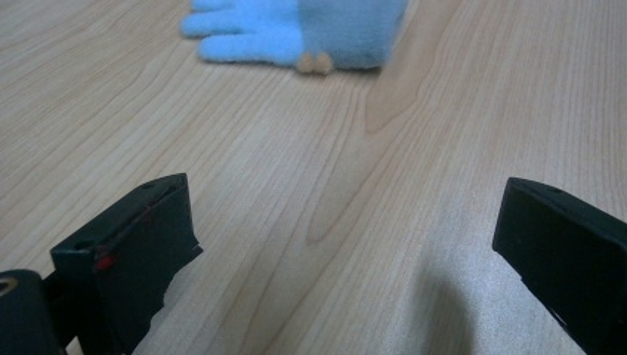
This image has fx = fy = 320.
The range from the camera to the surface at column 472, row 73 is 16.7 cm.
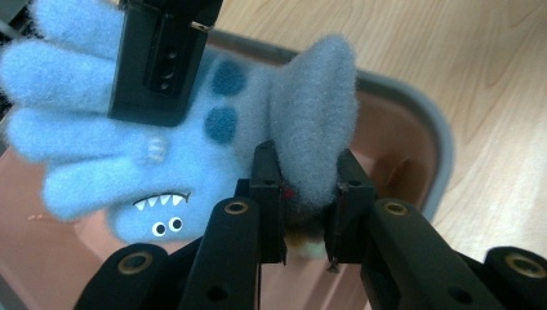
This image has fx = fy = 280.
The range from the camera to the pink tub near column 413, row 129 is 13.7 cm.
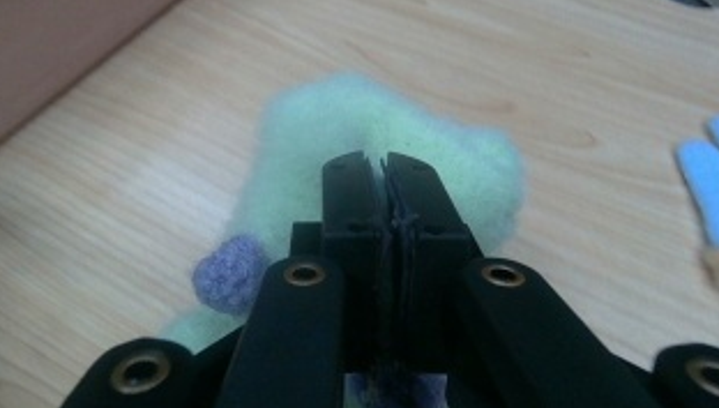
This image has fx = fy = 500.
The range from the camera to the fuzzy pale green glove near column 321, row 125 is 10.3 cm.
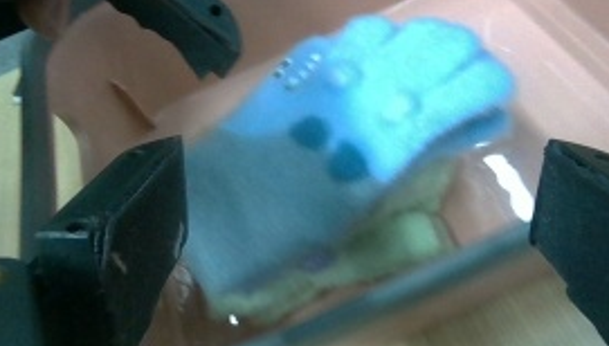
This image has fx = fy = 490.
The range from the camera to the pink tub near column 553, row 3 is 26.3 cm.
